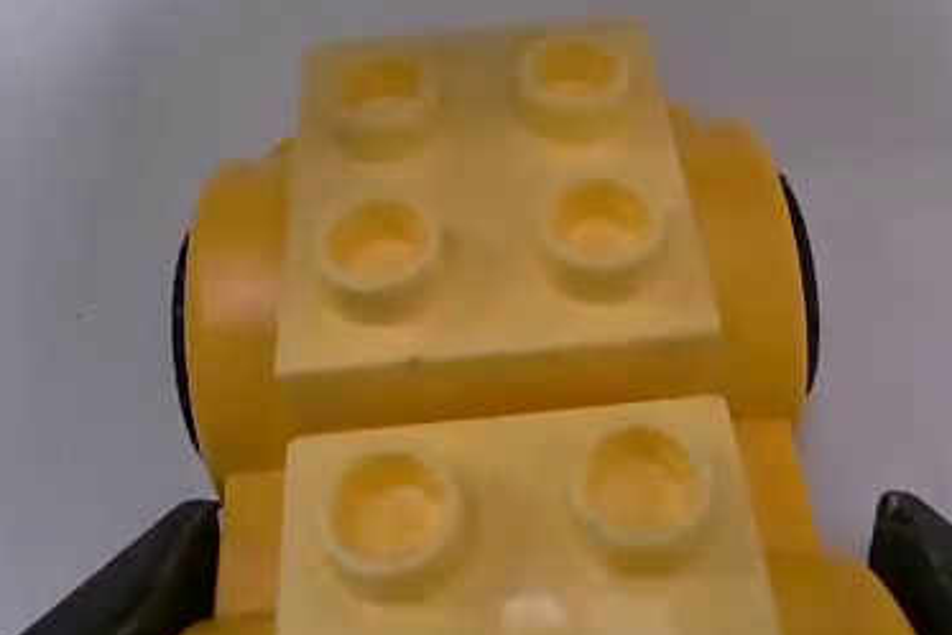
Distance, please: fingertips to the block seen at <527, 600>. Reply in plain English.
About 2.8 centimeters from the block seen at <527, 600>.
